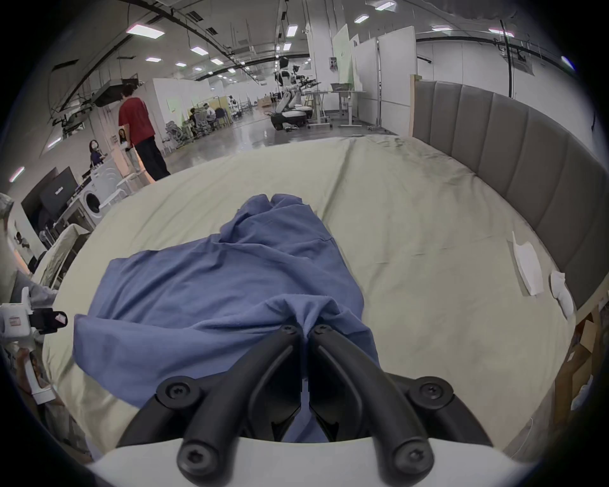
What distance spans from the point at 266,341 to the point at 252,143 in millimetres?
3501

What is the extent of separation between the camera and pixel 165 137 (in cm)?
416.3

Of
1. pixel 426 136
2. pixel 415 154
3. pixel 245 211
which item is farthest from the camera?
pixel 426 136

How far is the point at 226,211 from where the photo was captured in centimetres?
40.5

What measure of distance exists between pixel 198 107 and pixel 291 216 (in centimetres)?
725.8

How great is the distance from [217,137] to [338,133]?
11.738ft

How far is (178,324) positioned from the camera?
20.8 cm

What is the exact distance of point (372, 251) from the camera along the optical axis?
0.276 meters

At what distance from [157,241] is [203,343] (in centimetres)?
34.9

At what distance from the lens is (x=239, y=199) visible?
1.432 feet

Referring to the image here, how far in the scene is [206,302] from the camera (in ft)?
0.752

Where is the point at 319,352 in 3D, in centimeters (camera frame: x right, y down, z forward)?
(0.7, 5.1, 7.5)

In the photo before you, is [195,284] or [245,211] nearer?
[195,284]

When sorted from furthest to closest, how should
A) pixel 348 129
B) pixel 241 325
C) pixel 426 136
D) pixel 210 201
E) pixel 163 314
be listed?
pixel 348 129
pixel 426 136
pixel 210 201
pixel 163 314
pixel 241 325

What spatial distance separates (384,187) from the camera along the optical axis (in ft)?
1.339

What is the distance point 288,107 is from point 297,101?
0.271 meters

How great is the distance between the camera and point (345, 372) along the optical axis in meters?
0.059

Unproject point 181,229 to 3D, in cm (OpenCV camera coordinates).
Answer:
(-30.5, -3.7, 38.4)

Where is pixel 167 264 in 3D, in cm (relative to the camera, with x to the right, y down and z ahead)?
(-27.9, 4.1, 29.9)

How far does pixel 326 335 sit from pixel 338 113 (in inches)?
218.75

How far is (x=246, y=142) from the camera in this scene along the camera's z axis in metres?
3.039

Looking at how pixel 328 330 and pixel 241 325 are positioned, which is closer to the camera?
pixel 328 330

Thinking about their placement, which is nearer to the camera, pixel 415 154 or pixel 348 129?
pixel 415 154
